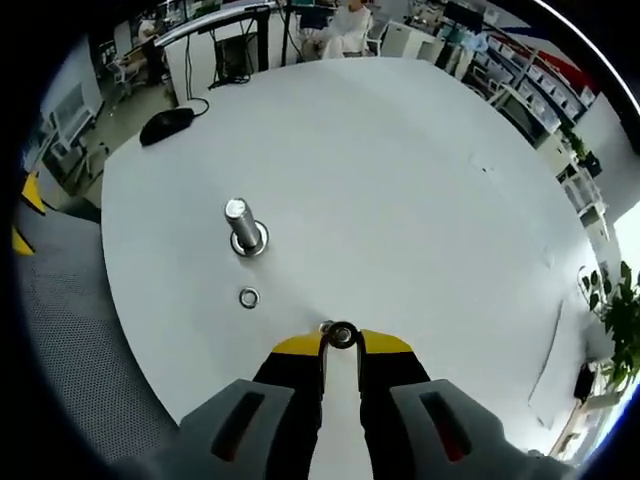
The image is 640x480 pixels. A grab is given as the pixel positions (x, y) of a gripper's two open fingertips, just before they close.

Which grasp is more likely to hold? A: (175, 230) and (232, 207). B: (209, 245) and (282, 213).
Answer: B

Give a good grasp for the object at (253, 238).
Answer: [[223, 241], [266, 217]]

